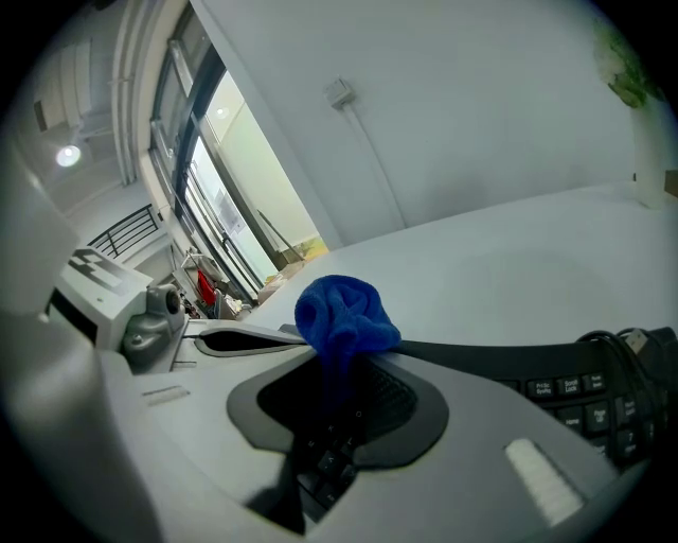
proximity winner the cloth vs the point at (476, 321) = The cloth
